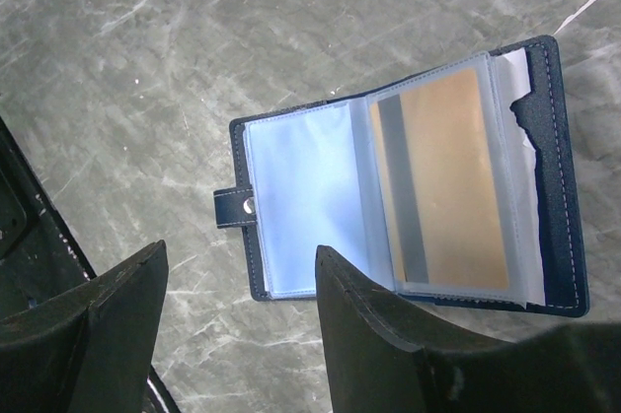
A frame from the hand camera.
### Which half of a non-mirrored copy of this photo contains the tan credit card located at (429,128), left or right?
right

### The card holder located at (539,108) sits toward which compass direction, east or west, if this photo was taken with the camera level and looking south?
west

